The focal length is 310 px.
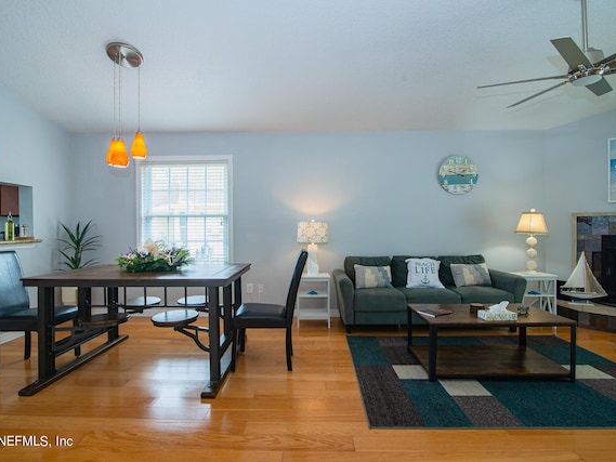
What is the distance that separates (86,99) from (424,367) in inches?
168

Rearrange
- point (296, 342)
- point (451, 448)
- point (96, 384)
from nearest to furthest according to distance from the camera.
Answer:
1. point (451, 448)
2. point (96, 384)
3. point (296, 342)

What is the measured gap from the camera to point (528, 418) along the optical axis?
191 centimetres

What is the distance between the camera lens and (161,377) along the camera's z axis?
240cm

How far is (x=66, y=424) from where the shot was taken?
180 cm

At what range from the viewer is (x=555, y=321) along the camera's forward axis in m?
2.40

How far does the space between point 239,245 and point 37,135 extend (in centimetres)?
265

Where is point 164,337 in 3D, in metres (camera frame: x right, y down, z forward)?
(-1.54, 1.13, 3.32)

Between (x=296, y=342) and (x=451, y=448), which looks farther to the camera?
(x=296, y=342)

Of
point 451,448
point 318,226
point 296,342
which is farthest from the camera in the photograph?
point 318,226

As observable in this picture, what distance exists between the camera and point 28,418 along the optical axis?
1861 mm

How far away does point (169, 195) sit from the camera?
13.6 ft

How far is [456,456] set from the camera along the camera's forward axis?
160 centimetres

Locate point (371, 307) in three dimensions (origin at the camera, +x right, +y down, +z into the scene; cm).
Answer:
(68, 82, 338)

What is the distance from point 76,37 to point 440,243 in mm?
4400

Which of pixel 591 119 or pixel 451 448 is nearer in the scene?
pixel 451 448

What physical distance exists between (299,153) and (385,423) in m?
3.22

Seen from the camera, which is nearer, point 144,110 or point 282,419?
point 282,419

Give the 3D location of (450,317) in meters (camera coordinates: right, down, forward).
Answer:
(1.13, 0.69, 2.52)

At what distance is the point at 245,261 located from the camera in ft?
13.6

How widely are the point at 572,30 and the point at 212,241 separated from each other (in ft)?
13.5

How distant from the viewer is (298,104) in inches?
139

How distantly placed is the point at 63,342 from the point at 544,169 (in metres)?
5.64
